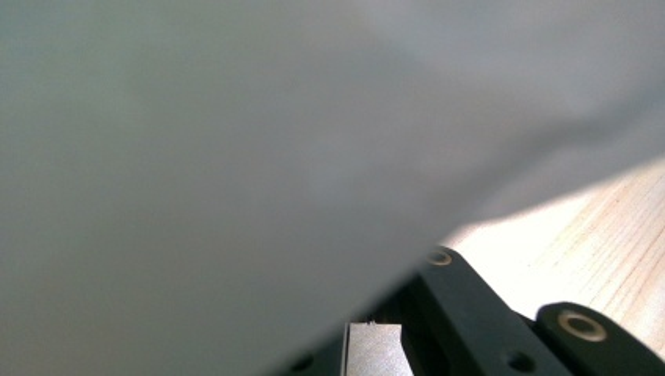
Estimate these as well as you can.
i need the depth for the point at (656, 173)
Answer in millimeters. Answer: 166
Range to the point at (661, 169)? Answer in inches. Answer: 6.5
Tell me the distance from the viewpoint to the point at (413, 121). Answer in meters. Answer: 0.149
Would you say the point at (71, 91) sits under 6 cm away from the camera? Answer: no
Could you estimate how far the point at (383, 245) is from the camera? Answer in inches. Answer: 4.0
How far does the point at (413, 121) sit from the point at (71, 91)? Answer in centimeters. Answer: 13.8
